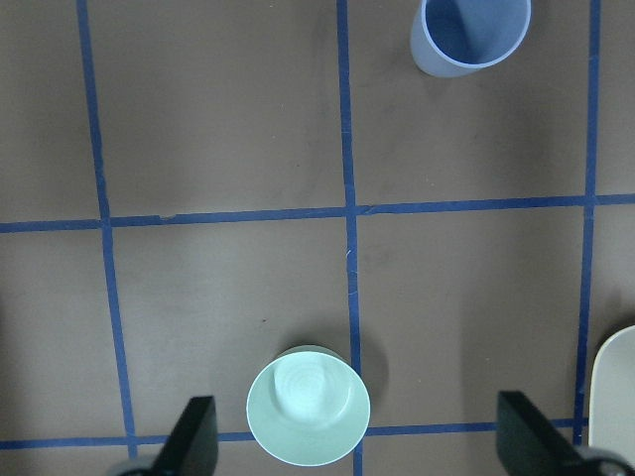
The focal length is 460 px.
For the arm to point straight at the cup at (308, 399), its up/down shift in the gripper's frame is 14 centimetres down.
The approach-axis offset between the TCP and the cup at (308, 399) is 31 centimetres.
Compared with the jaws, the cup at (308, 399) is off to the left.
